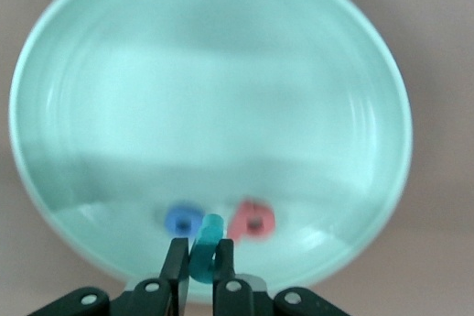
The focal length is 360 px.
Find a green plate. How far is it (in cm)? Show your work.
Location: (66, 38)
Edges: (9, 102), (412, 129)
Span in pixels = sqrt((412 - 9)**2 + (129 - 102)**2) = 404 px
Physical span ~ 18.7 cm
Depth = focal length * physical span / span in pixels = 360 * 18.7 / 404 = 16.7 cm
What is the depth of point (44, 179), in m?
0.191
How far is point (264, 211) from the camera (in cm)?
20.9
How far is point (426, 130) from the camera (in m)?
0.188
